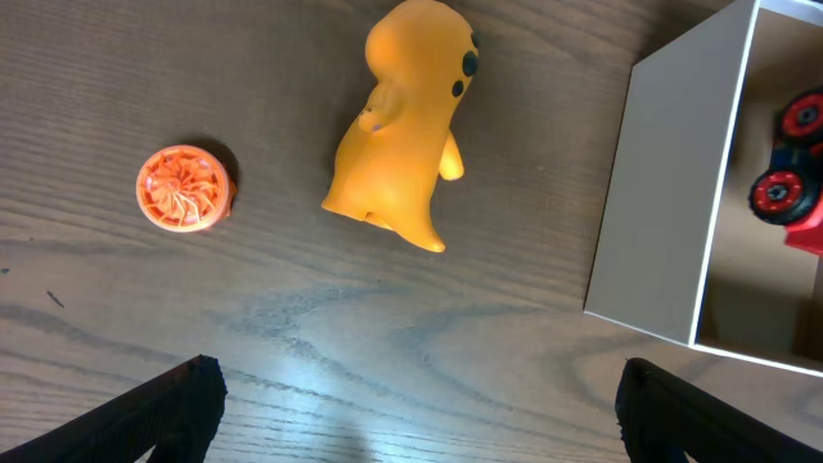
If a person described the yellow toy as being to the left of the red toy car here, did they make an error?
no
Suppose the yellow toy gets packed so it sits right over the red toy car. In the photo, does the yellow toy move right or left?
right
